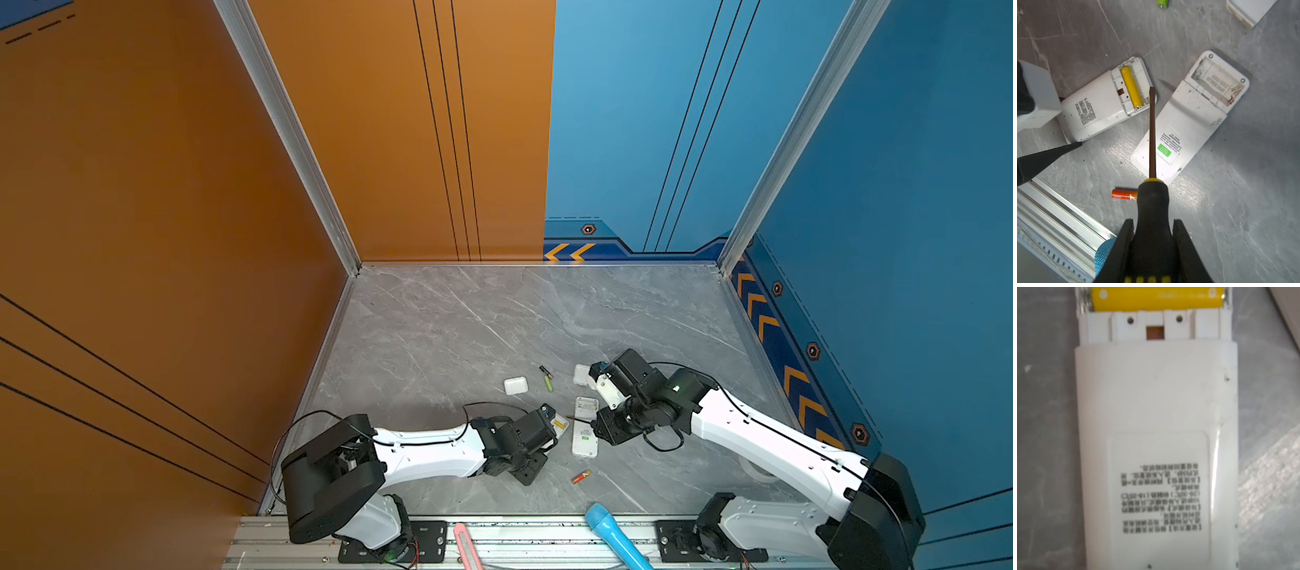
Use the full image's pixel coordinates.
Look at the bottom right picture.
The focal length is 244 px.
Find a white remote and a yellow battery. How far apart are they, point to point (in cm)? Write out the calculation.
White remote: at (1157, 463), depth: about 7.8 cm
Yellow battery: at (1157, 295), depth: about 7.9 cm
Offset in the image plane: about 5.1 cm
Depth offset = 7.9 - 7.8 = 0.1 cm
Total distance = sqrt(offset in the image plane^2 + depth offset^2) = sqrt(5.1^2 + 0.1^2) = 5.1 cm
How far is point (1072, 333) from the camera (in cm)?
9.2
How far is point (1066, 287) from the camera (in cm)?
9.1
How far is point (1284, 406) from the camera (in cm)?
9.8
